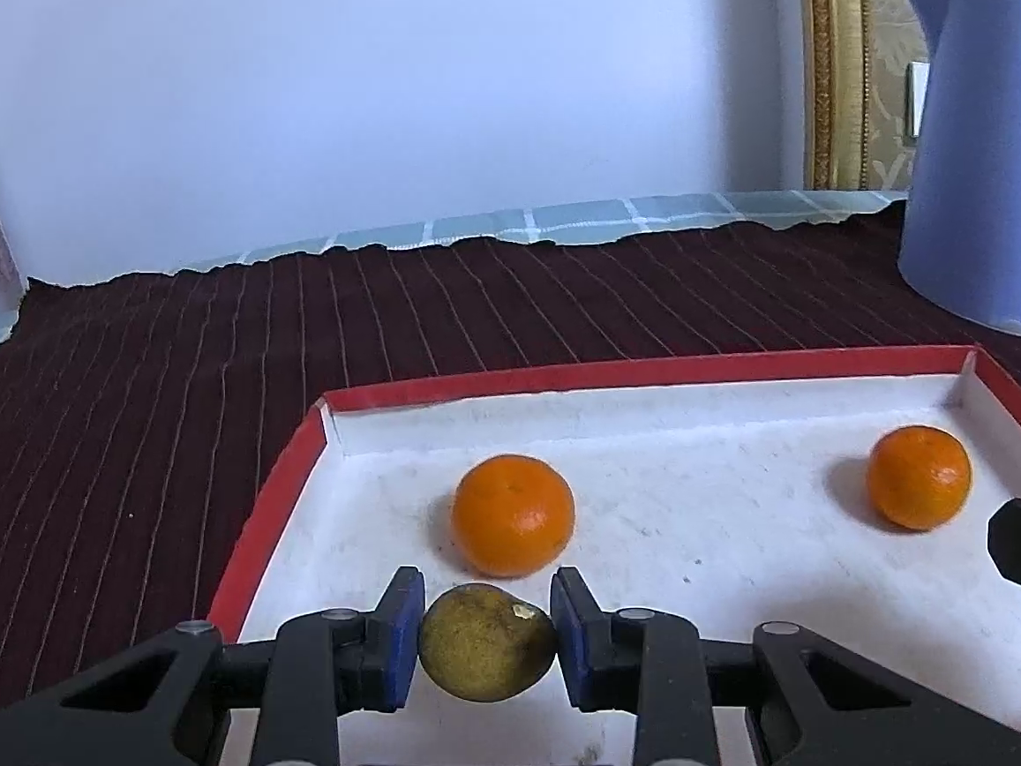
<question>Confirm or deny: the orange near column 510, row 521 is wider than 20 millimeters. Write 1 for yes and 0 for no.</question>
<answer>1</answer>
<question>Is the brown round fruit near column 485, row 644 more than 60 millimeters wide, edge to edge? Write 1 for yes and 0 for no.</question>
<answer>0</answer>
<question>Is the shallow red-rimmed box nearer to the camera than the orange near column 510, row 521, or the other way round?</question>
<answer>The orange.</answer>
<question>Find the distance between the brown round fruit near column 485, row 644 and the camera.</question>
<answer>123 millimeters.</answer>
